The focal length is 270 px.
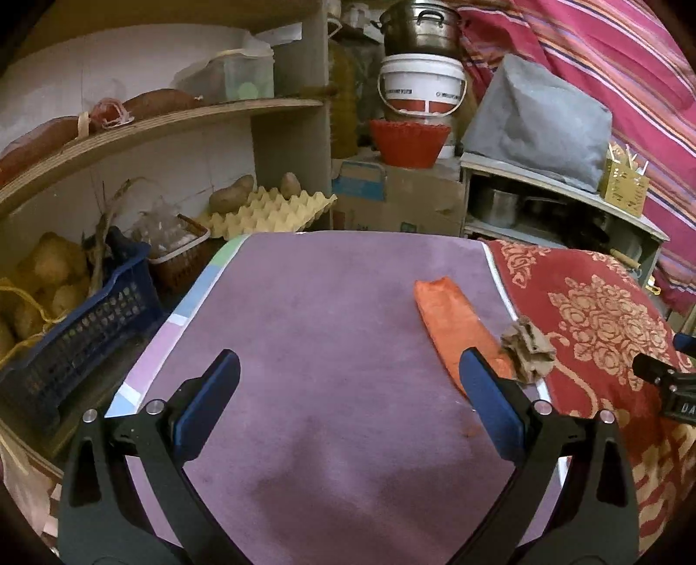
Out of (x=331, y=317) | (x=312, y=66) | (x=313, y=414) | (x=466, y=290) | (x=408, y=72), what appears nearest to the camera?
(x=313, y=414)

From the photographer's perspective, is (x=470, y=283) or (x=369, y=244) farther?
(x=369, y=244)

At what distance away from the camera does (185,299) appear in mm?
278

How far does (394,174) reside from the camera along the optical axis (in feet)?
2.05

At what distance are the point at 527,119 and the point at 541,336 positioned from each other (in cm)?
75.5

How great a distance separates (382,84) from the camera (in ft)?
2.52

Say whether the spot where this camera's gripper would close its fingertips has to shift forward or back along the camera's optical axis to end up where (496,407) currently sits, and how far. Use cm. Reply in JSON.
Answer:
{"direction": "back", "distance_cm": 5.7}

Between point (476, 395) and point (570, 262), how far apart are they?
382 millimetres

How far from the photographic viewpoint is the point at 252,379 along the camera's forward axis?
7.57 inches

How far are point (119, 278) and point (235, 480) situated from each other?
29.9cm

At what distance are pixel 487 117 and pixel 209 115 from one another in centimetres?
80.8

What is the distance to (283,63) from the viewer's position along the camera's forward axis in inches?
20.79

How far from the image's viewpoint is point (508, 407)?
0.219 ft

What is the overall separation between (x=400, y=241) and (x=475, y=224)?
53.0 cm

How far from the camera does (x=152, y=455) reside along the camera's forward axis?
0.04 meters

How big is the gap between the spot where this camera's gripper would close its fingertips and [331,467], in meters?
0.09

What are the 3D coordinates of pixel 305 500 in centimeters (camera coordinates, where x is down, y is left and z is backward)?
(13.3, 2.5, -11.7)

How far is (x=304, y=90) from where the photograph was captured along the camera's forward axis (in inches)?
21.68

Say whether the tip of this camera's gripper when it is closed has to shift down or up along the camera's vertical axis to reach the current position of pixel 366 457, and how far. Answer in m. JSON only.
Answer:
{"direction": "down", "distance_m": 0.080}

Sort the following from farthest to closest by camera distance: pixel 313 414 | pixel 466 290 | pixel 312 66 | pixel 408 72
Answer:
pixel 408 72 → pixel 312 66 → pixel 466 290 → pixel 313 414

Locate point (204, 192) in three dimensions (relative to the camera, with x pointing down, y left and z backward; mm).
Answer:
(-224, 380, -615)

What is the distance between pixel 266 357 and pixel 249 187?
0.60 m

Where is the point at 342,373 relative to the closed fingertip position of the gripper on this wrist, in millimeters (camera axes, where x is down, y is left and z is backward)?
(40, 4, -69)

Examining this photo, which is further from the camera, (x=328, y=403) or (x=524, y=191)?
(x=524, y=191)

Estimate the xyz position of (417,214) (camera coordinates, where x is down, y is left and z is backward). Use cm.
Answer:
(-15.3, -17.2, -64.0)

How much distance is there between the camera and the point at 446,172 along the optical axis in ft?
2.07
